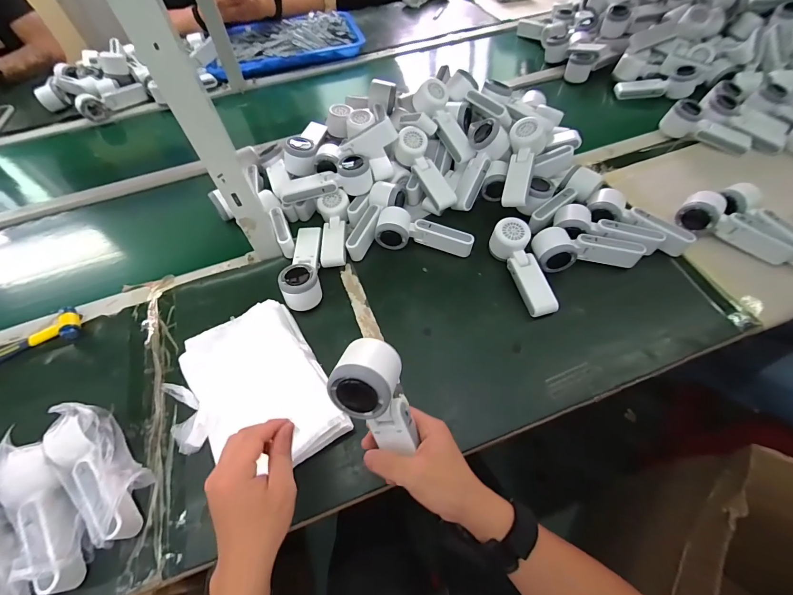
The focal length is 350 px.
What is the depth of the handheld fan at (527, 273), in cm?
56.4
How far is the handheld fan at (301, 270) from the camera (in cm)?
58.0
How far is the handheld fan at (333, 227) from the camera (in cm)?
62.5
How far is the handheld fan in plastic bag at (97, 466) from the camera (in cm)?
42.7
